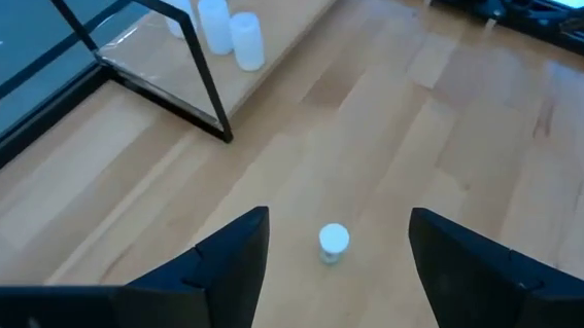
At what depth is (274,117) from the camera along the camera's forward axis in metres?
0.432

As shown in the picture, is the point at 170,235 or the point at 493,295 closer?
the point at 493,295

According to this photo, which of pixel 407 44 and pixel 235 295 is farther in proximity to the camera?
pixel 407 44

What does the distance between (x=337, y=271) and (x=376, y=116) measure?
0.207 m

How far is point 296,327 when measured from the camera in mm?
313

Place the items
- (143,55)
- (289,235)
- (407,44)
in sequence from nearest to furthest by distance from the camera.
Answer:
(289,235), (143,55), (407,44)

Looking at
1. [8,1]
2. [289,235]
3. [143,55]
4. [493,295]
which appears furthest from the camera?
[8,1]

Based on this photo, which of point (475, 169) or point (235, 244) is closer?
point (235, 244)

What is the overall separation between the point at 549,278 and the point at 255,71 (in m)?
0.387

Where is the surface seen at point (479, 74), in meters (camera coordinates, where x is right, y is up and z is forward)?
(0.270, 0.129, 0.466)

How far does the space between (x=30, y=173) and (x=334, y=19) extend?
0.458 meters

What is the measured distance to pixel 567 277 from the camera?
0.060 m

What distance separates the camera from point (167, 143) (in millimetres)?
415

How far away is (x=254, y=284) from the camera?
0.093 meters

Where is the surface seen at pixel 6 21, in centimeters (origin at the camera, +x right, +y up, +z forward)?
(-147.4, 74.0, 180.2)

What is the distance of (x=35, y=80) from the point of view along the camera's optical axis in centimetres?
155.6

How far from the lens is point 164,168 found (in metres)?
0.399

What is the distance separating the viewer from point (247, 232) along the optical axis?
0.086 meters

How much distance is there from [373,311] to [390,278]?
38mm

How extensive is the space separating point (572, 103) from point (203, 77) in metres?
0.486

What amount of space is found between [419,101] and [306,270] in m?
0.272

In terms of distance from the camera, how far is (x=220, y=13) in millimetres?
380

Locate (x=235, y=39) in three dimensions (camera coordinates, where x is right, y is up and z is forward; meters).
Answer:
(-0.062, 0.138, 0.374)
